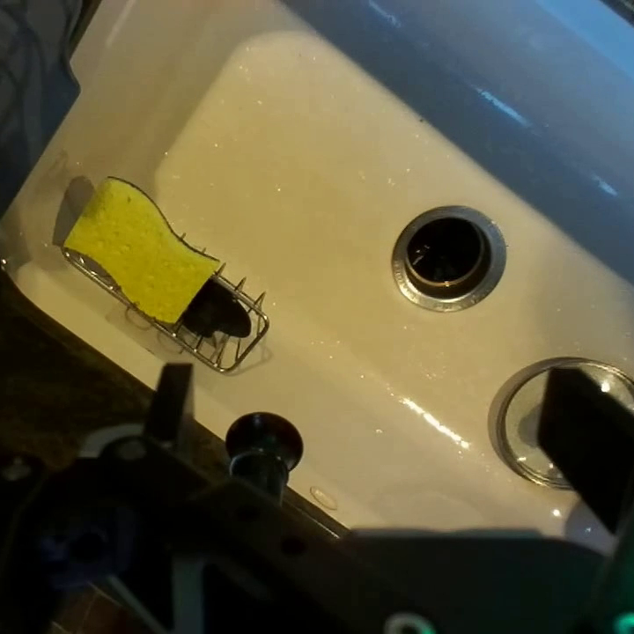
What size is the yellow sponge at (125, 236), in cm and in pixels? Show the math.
Real span ~ 11.4 cm
Edge pixels: (87, 204), (194, 295)
Span in pixels = sqrt((194 - 87)**2 + (295 - 204)**2) = 140 px
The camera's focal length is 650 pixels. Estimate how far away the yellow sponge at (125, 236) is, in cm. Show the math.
Distance = focal length * real span / span in pixels = 650 * 11.4 / 140 = 52.9 cm
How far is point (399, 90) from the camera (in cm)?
61.6
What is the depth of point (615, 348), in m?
0.668
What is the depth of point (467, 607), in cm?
8.2
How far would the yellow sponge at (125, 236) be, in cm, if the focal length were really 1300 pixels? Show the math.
Distance = focal length * real span / span in pixels = 1300 * 11.4 / 140 = 105.9 cm
